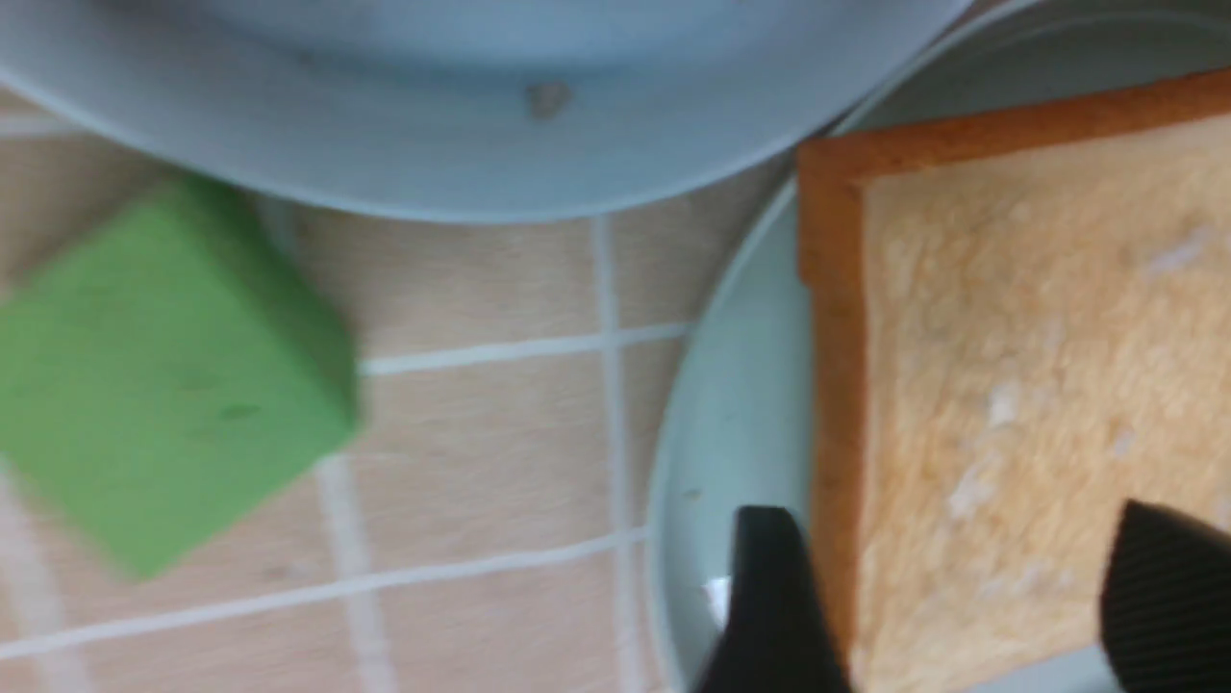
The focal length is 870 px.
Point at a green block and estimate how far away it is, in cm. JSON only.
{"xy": [177, 349], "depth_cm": 10.0}
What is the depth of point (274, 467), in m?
0.109
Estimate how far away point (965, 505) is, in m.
0.152
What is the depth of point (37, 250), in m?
0.122
